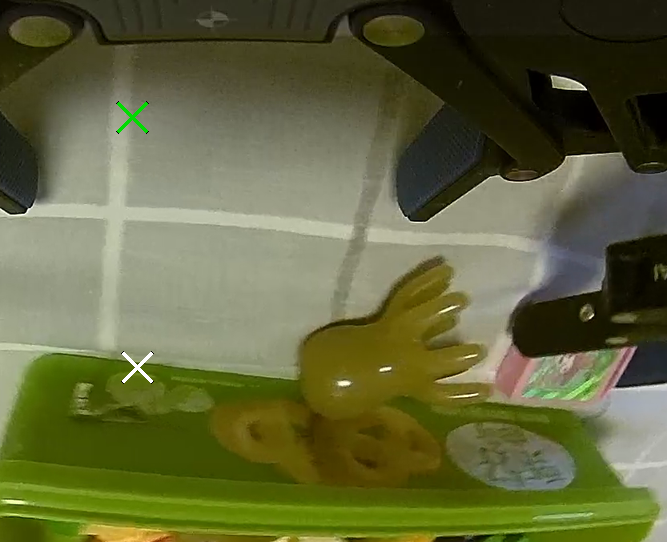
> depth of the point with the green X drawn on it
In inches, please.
5.7 inches
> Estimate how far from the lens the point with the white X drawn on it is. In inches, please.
7.0 inches
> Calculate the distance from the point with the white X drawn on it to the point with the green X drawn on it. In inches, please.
3.1 inches
